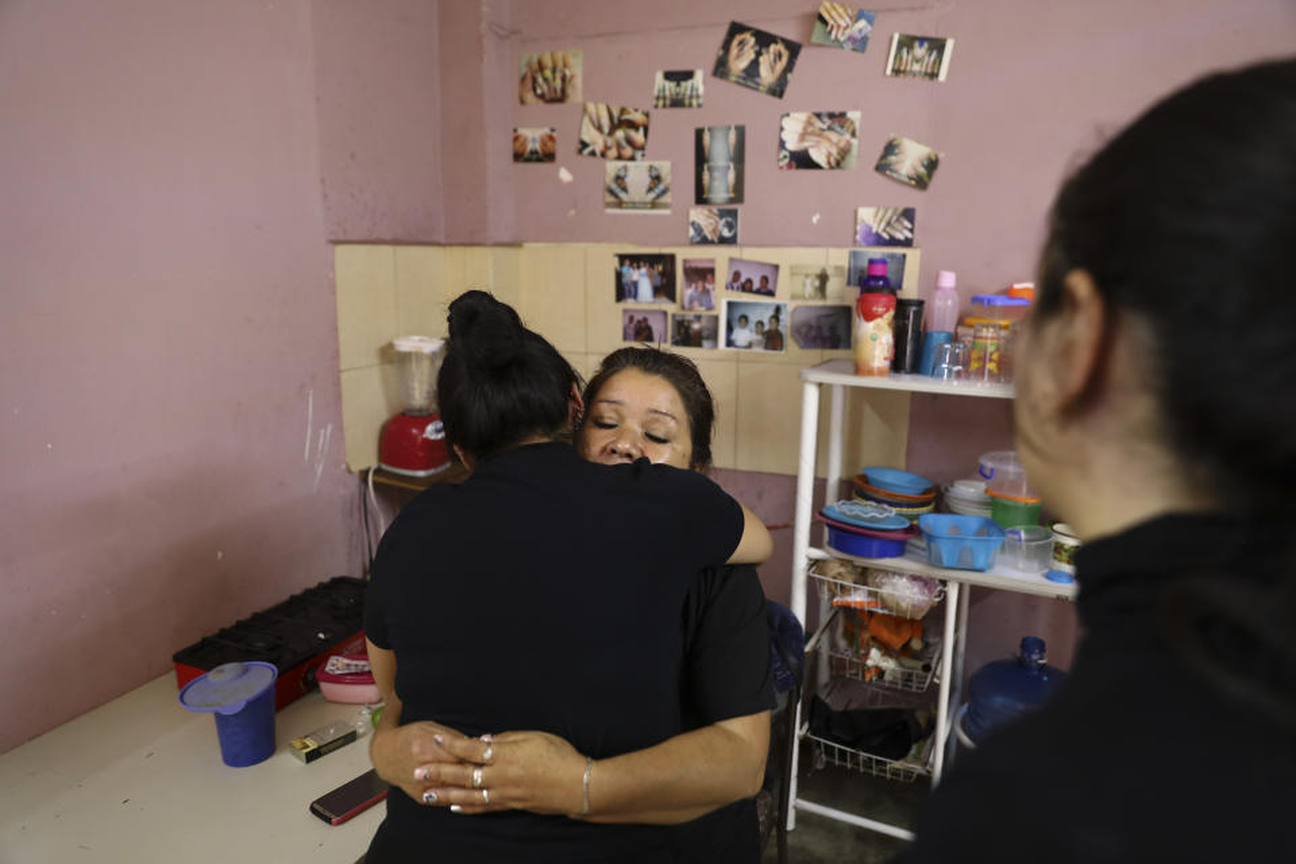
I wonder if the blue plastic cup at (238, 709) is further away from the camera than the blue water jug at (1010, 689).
no

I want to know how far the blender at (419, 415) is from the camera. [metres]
2.552 metres

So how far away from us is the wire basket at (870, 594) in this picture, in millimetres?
2333 millimetres

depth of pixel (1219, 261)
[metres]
0.838 metres

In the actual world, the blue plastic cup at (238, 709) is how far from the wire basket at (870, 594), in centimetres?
133.2 centimetres

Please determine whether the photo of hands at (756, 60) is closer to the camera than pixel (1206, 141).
no

